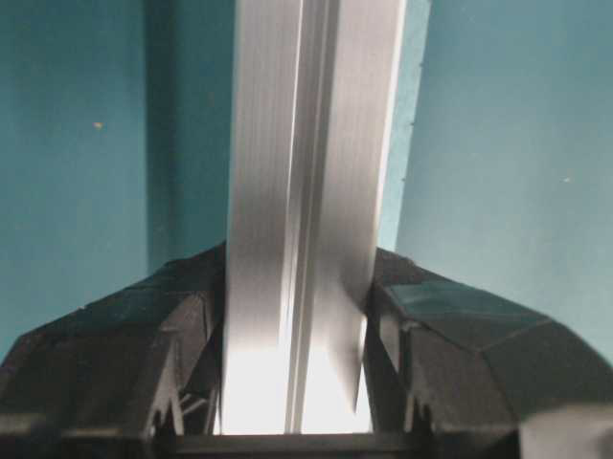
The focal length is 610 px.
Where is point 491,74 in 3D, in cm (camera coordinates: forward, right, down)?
(20.1, 6.5, -5.0)

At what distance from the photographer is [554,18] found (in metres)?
0.196

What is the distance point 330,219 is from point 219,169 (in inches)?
3.79

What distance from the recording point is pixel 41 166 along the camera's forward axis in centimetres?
20.7

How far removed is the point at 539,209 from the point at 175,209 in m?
0.129

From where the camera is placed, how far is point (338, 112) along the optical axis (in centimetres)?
11.2

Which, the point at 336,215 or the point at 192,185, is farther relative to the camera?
the point at 192,185

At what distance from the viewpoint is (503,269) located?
0.224m

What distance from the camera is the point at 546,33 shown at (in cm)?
19.7

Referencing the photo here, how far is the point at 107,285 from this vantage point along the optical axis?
0.726 feet

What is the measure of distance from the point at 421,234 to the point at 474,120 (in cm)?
4.4

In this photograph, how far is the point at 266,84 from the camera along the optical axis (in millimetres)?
111

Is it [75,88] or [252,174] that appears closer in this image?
[252,174]

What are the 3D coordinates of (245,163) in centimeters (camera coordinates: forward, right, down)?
(11.4, -0.9, -1.2)

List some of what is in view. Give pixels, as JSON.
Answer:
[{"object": "rail", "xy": [306, 191]}]

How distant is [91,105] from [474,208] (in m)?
0.136

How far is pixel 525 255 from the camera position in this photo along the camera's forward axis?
0.223 meters
